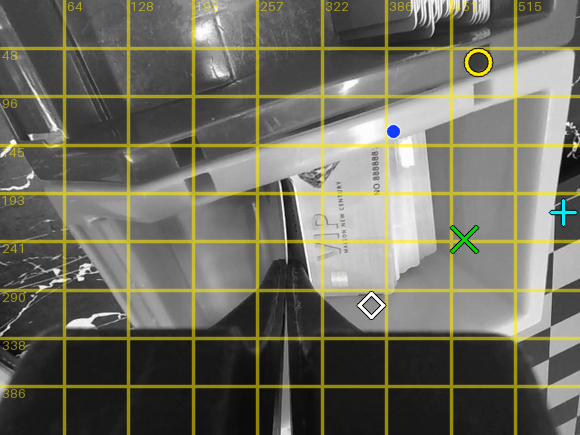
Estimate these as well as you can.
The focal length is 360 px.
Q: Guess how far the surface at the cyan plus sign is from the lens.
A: about 221 millimetres
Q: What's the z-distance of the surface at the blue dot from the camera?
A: about 104 millimetres
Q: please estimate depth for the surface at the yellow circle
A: about 106 millimetres
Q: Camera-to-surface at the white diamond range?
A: about 177 millimetres
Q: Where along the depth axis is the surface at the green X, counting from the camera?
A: about 177 millimetres
